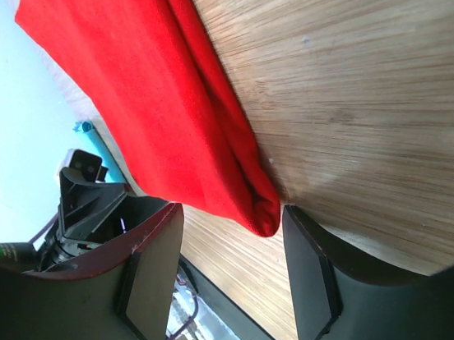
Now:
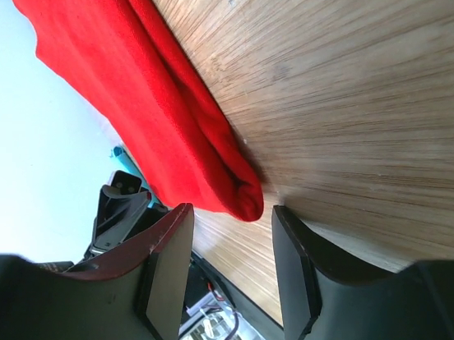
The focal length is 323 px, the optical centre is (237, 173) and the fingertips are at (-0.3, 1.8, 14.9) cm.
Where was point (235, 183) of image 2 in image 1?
[253, 198]
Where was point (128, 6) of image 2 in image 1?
[169, 9]
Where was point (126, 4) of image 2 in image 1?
[166, 7]
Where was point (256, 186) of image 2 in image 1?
[275, 203]
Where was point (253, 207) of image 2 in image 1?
[271, 224]
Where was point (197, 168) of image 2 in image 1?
[219, 181]
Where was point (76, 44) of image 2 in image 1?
[77, 23]
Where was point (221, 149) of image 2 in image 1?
[247, 166]
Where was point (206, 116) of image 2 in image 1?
[237, 132]
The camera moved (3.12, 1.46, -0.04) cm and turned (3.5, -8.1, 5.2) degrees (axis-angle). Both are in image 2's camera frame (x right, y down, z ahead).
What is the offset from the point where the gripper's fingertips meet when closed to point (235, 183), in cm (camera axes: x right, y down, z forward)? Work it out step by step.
Same point in image 1: (253, 198)
Lens distortion: small
Corrected for the turn = (253, 198) rotated by (-3.5, 8.1, -5.2) degrees = (303, 215)
Parallax in x = 303 - 235 = 68 px
Pixels from centre = 303 - 237 = 66 px
Depth = (focal length * move right - pixels from centre * move ahead) / parallax = (323 * 3.12 - 66 * (-0.04)) / 68 = (1007.76 - (-2.64)) / 68 = 1010.4 / 68 = 14.9 cm
Right of the camera = (x - centre x) * depth / focal length = (235 - 237) * 14.9 / 323 = -0.1 cm
Down from the camera = (y - centre y) * depth / focal length = (183 - 173) * 14.9 / 323 = 0.5 cm
From the fingertips = (right, down, depth) - fingertips = (-0.1, 0.5, 14.9) - (-0.3, 1.8, 14.9) = (0.2, -1.3, 0.0) cm
Would the fingertips close on that exact spot? maybe
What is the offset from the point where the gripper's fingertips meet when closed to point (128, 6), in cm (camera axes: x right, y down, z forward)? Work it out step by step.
Same point in image 1: (169, 9)
Lens distortion: small
Corrected for the turn = (169, 9) rotated by (-3.5, 8.1, -5.2) degrees = (204, 41)
Parallax in x = 204 - 128 = 76 px
Pixels from centre = 204 - 237 = -33 px
Depth = (focal length * move right - pixels from centre * move ahead) / parallax = (323 * 3.12 - (-33) * (-0.04)) / 76 = (1007.76 - 1.32) / 76 = 1006.44 / 76 = 13.2 cm
Right of the camera = (x - centre x) * depth / focal length = (128 - 237) * 13.2 / 323 = -4.5 cm
Down from the camera = (y - centre y) * depth / focal length = (6 - 173) * 13.2 / 323 = -6.8 cm
From the fingertips = (right, down, depth) - fingertips = (-4.5, -6.8, 13.2) - (-0.3, 1.8, 14.9) = (-4.2, -8.6, -1.7) cm
Would the fingertips close on that exact spot? no
